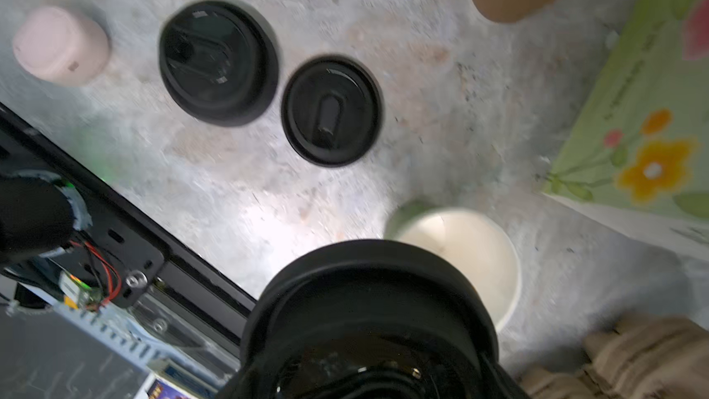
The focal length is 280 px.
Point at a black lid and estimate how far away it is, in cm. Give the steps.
Location: (331, 113)
Edges: (282, 107), (381, 114)
Size in pixels = √((381 − 282)² + (114 − 107)²) = 99 px
Physical size ≈ 8.4 cm
Depth = focal length × physical size / size in pixels = 280 × 8.4 / 99 = 23.8 cm
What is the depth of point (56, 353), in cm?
27.8
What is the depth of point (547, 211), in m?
0.279
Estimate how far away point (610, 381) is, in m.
0.248
